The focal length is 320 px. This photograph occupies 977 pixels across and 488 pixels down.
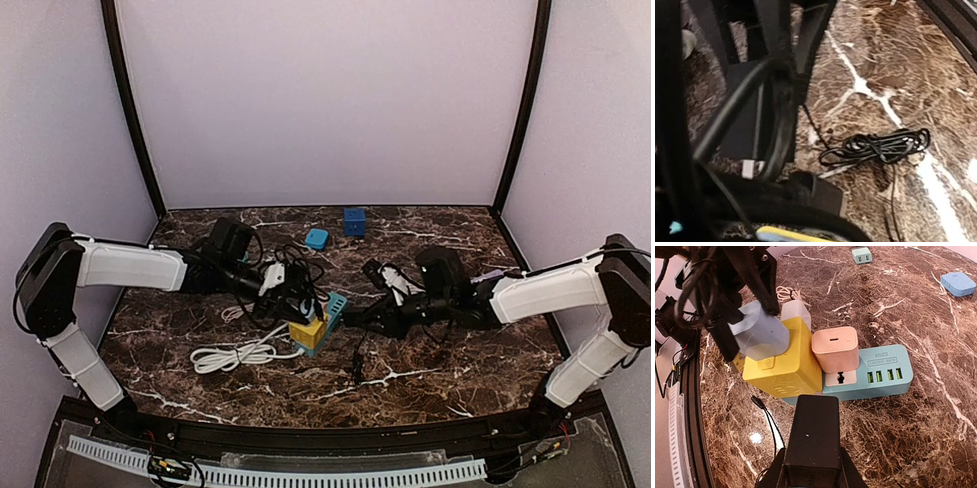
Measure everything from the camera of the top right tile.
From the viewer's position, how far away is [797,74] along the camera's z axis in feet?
0.522

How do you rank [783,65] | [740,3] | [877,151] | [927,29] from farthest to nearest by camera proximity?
[927,29] > [877,151] > [740,3] > [783,65]

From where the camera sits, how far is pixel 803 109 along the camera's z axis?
11.24 inches

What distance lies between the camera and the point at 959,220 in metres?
0.212

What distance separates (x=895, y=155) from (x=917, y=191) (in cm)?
3.4

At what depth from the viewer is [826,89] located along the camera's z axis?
29.6cm

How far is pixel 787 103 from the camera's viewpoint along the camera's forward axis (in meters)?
0.155

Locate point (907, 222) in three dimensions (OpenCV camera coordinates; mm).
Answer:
(67, 72, 217)

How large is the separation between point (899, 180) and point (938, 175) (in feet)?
0.101

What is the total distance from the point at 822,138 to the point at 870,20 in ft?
0.520

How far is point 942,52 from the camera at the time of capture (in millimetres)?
304

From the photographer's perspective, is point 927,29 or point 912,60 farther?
point 927,29

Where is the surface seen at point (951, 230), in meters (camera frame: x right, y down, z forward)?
(0.099, 0.077, 0.209)

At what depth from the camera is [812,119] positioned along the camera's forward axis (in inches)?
10.90

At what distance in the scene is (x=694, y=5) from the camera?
16.0 centimetres

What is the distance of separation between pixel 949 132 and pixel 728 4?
19.7cm

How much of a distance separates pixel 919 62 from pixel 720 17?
8.16 inches

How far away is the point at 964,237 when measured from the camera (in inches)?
8.02

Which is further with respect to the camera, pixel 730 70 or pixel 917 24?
pixel 917 24

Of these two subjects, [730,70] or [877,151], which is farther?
[877,151]

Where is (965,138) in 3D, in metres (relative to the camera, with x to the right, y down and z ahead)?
(0.125, 0.014, 0.248)

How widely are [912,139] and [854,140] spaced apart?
0.048m

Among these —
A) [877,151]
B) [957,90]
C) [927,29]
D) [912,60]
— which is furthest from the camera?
[927,29]
